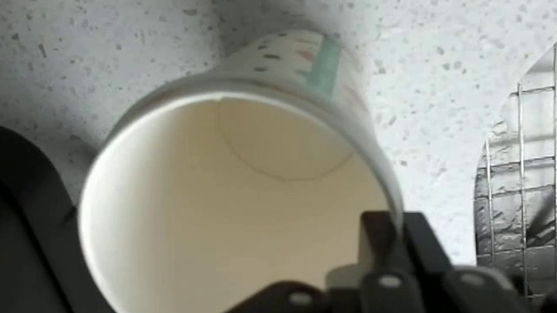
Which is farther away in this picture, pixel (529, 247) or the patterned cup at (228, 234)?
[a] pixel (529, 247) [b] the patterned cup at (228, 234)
a
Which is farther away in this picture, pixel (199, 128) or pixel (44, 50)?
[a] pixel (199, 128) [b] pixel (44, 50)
b
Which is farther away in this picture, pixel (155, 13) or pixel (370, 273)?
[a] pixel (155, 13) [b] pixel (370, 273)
a
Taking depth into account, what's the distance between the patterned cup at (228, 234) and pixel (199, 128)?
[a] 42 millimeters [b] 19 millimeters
a
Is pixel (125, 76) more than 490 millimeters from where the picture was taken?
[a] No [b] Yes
a
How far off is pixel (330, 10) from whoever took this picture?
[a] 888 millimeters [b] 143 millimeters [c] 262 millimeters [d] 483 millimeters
c
